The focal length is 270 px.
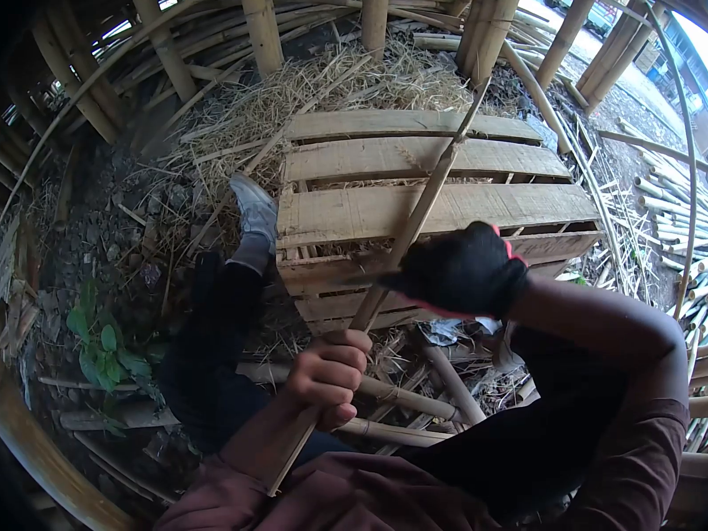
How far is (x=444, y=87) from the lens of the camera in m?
0.89

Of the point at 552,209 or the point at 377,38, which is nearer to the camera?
the point at 552,209

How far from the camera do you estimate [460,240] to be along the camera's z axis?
0.24 metres

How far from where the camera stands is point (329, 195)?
0.38 meters

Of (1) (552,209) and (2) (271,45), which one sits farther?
(2) (271,45)

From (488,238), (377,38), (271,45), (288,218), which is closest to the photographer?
(488,238)

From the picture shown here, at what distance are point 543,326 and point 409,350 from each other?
42.1 cm

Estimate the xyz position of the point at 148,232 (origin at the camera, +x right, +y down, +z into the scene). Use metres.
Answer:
(-0.733, -0.113, 0.756)

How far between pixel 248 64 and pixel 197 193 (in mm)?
908

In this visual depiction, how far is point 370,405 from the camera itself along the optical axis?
2.106 ft

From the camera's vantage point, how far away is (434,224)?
0.35 meters

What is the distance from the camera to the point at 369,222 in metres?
0.35

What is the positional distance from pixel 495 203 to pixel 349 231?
233 millimetres

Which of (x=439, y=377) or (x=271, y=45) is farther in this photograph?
(x=271, y=45)

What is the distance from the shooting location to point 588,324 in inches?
7.99

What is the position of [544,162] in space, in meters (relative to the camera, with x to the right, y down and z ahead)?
(0.392, -0.215, 0.433)

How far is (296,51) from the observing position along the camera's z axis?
1076mm

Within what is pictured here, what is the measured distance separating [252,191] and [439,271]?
61.5cm

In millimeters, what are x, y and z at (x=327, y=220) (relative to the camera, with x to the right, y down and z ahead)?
(-34, -59, 353)

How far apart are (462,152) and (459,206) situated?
134mm

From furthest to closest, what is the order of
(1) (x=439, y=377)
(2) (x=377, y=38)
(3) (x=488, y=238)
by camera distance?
1. (2) (x=377, y=38)
2. (1) (x=439, y=377)
3. (3) (x=488, y=238)

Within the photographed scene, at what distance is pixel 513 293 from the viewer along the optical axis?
232 mm

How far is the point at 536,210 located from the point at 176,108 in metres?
1.42
